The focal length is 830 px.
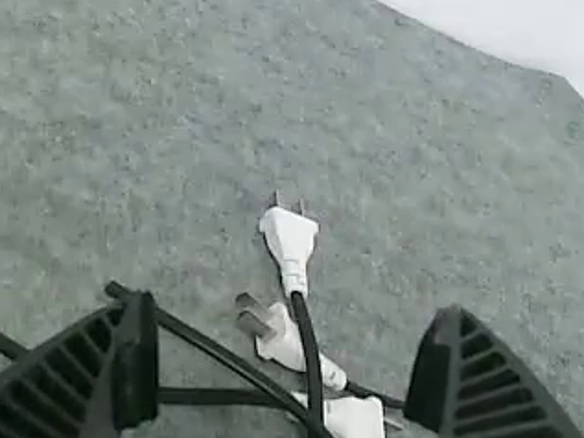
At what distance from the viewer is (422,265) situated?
1.269ft

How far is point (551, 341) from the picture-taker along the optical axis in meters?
0.411

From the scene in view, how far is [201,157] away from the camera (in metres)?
0.342

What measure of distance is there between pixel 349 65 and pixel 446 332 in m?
0.344

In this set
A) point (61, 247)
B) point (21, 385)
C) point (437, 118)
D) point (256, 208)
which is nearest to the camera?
point (21, 385)

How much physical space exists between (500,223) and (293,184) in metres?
0.133

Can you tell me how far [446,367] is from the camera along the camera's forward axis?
11.4 cm

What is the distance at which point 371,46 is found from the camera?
18.63 inches

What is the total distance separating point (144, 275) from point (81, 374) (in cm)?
18.7

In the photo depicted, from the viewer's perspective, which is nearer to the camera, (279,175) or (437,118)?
(279,175)

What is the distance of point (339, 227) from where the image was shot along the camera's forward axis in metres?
0.367

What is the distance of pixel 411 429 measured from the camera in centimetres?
32.6

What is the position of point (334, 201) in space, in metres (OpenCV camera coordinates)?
(0.019, -0.008, 0.376)

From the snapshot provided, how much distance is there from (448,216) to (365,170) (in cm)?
5.0

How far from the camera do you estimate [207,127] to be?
354 millimetres

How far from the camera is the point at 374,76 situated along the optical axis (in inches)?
17.96

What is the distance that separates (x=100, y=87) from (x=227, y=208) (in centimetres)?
7.2

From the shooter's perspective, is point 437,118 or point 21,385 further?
point 437,118

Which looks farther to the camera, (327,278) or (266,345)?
(327,278)

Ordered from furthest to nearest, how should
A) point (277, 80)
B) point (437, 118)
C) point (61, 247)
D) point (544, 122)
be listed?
point (544, 122)
point (437, 118)
point (277, 80)
point (61, 247)

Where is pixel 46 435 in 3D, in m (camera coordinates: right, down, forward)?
(-0.028, 0.025, 0.095)

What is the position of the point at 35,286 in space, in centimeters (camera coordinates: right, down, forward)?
(-8.2, 2.2, 26.4)

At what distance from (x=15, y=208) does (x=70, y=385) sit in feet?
0.603
